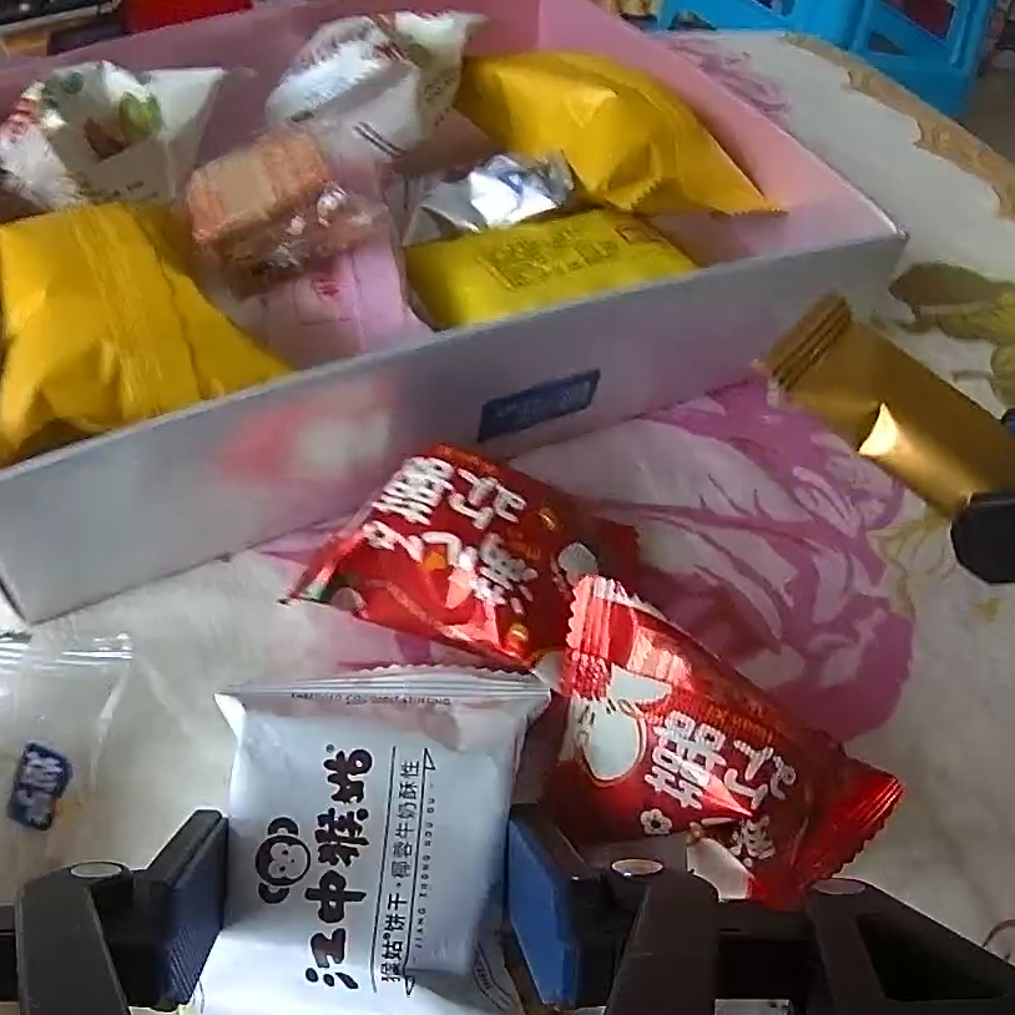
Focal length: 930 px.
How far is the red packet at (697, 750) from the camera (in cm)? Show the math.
Physical size ≈ 3.4 cm
Endpoints: (637, 837), (747, 681)
Apparent size = √((747 − 637)² + (837 − 681)²) = 191 px
Distance = focal length × physical size ÷ apparent size = 930 × 3.4 ÷ 191 = 16.6 cm
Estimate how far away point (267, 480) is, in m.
0.192
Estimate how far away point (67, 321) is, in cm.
18.1
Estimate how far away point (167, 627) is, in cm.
19.8
